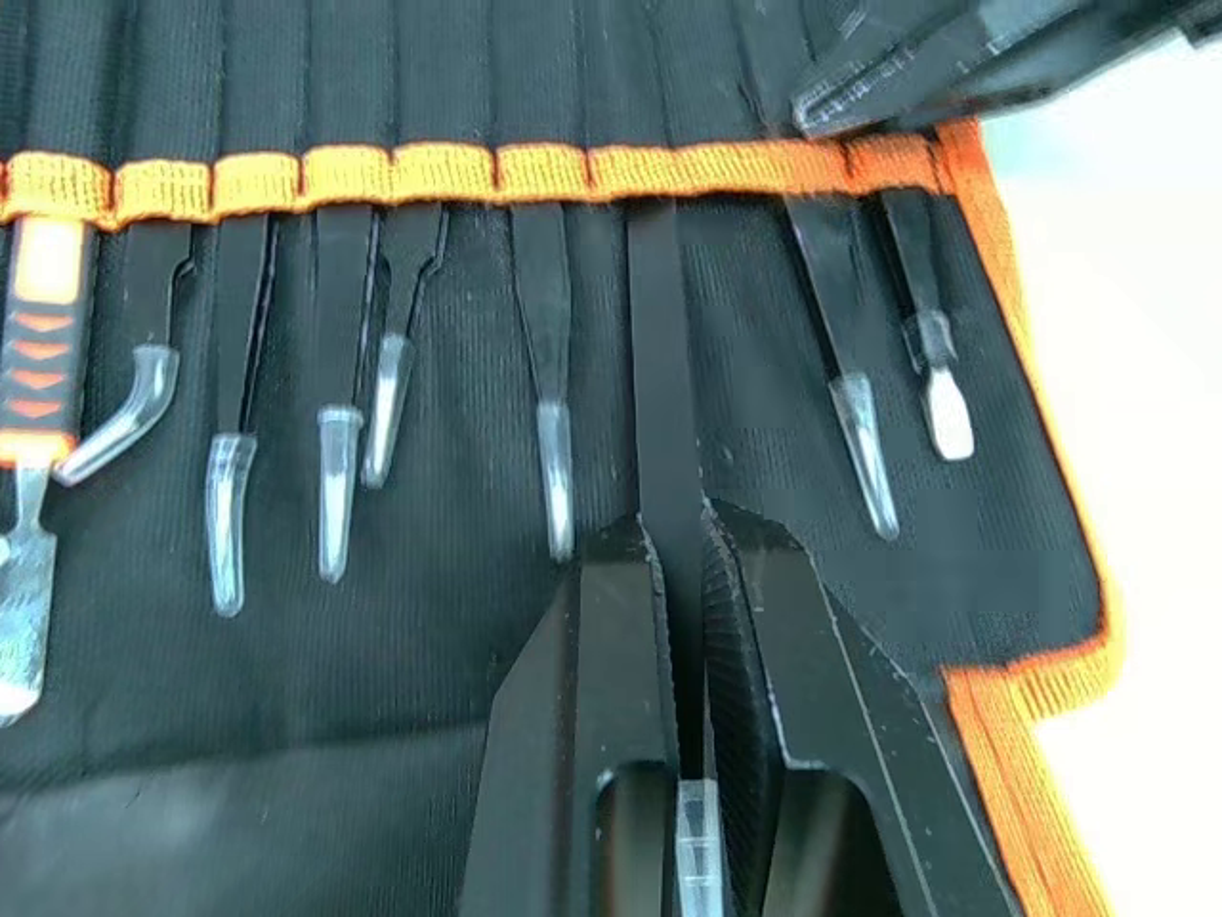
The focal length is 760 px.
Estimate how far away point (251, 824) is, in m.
0.098
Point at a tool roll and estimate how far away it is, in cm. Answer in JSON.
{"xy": [273, 755], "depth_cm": 10.1}
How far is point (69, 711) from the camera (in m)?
0.098
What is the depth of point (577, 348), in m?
0.119
